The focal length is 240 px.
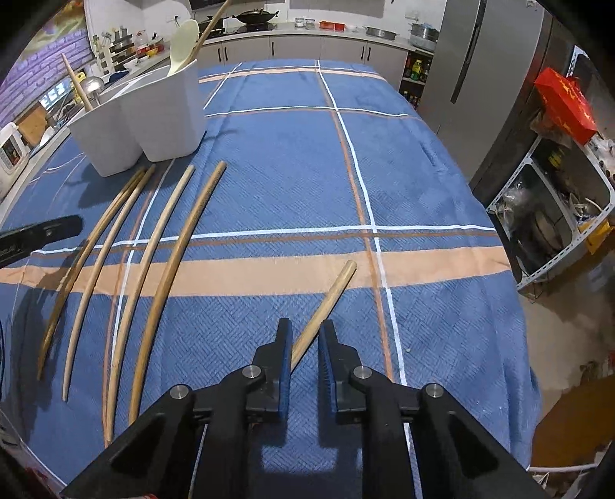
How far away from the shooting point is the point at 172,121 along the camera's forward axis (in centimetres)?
16.1

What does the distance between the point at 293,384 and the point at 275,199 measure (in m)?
0.129

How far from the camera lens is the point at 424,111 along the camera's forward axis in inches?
53.93

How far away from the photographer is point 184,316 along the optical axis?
13.0cm

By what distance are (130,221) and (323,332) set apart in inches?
7.22

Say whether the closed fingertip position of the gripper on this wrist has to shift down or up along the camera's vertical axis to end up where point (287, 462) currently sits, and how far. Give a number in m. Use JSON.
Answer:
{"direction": "down", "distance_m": 0.068}

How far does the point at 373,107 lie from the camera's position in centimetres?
26.8

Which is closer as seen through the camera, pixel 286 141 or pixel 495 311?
pixel 495 311

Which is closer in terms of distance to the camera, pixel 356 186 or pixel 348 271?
pixel 348 271

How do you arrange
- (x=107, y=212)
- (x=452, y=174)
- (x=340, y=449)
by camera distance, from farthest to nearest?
(x=452, y=174), (x=107, y=212), (x=340, y=449)

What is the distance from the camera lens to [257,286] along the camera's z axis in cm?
14.1

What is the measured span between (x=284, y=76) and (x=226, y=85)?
0.105 meters

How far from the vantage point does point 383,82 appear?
0.342 meters

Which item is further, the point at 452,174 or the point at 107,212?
the point at 452,174

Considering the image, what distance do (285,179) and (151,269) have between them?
12.6cm

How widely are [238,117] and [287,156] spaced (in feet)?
0.369

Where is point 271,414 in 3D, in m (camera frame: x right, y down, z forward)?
(-0.010, 0.048, 0.065)

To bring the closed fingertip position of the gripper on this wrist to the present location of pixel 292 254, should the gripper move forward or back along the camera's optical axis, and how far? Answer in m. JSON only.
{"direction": "forward", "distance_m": 0.022}

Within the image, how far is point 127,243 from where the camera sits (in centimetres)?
15.3

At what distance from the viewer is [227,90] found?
0.298 meters

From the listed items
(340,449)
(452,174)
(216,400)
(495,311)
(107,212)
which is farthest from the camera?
(452,174)

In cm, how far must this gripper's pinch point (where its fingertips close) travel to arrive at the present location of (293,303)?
1.8

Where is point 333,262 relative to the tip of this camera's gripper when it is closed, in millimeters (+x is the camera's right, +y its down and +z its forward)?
(18, -39, 21)

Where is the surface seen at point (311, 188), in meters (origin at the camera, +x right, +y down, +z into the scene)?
(0.006, -0.061, 0.180)

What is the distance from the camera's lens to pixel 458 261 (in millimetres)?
152

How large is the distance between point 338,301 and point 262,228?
71 mm

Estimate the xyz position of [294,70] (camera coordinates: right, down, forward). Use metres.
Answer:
(-0.019, -0.387, 0.349)
